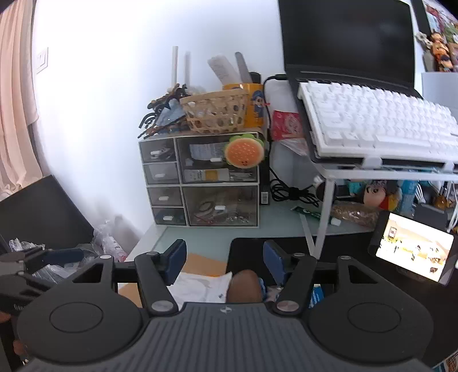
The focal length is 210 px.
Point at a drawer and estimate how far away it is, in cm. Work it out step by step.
Pixel: (212, 205)
Endpoints: (186, 205), (257, 205)
Apparent size = 257 - 186 = 71 px
True size: about 13.5 cm
Depth = focal length * true size / apparent size = 210 * 13.5 / 71 = 39.9 cm
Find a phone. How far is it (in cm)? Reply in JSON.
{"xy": [396, 243], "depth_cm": 23.8}
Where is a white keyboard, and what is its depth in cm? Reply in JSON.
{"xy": [353, 120], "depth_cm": 22.6}
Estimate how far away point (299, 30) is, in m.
0.31
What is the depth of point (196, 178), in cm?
38.4
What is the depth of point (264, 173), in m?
0.44
